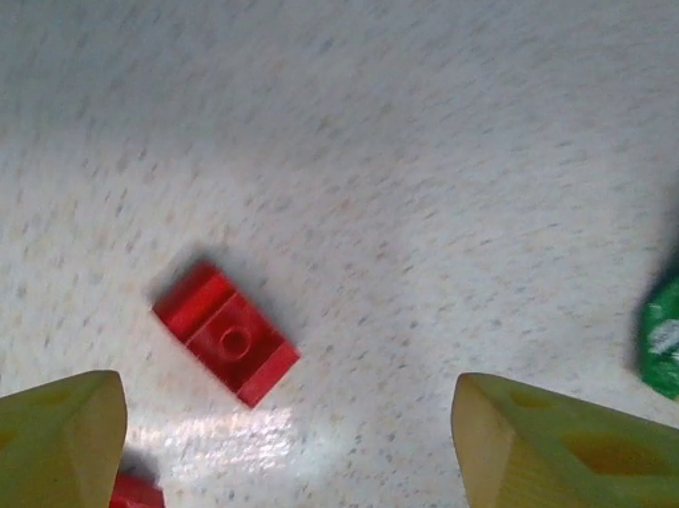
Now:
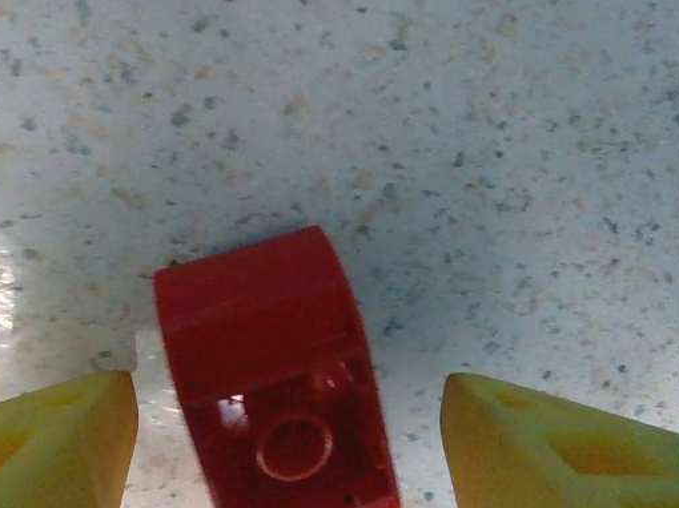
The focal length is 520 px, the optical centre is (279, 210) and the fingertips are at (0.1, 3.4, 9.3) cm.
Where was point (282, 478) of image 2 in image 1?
[234, 358]
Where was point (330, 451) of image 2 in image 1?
[248, 340]
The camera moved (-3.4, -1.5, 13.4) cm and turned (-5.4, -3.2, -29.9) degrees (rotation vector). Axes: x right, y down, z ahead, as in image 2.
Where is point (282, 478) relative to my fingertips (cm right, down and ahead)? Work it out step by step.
In image 1: (234, 358)
Lens distortion: small
With the camera's turn undone = (234, 358) rotated by (5.4, 3.2, 29.9) degrees = (209, 274)
Shift in y = 274 − 478 = -204 px
Pixels from centre = 274 − 210 = 64 px
Depth = (focal length × move down − pixels from centre × move ahead) ÷ shift = (520 × (-1.5) − 64 × 13.4) ÷ (-204) = (-780 − 857.6) ÷ (-204) = -1637.6 ÷ (-204) = 8.0 cm
Right of the camera = (x − centre x) × depth ÷ focal length = (282 − 279) × 8.0 ÷ 520 = 0.0 cm
Down from the camera = (y − centre y) × depth ÷ focal length = (478 − 210) × 8.0 ÷ 520 = 4.1 cm
From the fingertips = (right, down, depth) − fingertips = (0.0, 4.1, 8.0) − (0.1, 3.4, 9.3) = (-0.1, 0.7, -1.3) cm
Would the fingertips close on that exact spot? yes
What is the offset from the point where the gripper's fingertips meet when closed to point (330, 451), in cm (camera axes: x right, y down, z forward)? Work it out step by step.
In image 1: (248, 340)
Lens distortion: small
With the camera's turn undone = (248, 340) rotated by (5.4, 3.2, 29.9) degrees = (229, 266)
Shift in y = 266 − 451 = -185 px
Pixels from centre = 266 − 210 = 56 px
Depth = (focal length × move down − pixels from centre × move ahead) ÷ shift = (520 × (-1.5) − 56 × 13.4) ÷ (-185) = (-780 − 750.4) ÷ (-185) = -1530.4 ÷ (-185) = 8.3 cm
Right of the camera = (x − centre x) × depth ÷ focal length = (330 − 279) × 8.3 ÷ 520 = 0.8 cm
Down from the camera = (y − centre y) × depth ÷ focal length = (451 − 210) × 8.3 ÷ 520 = 3.8 cm
From the fingertips = (right, down, depth) − fingertips = (0.8, 3.8, 8.3) − (0.1, 3.4, 9.3) = (0.7, 0.4, -1.0) cm
Would the fingertips close on that exact spot? yes
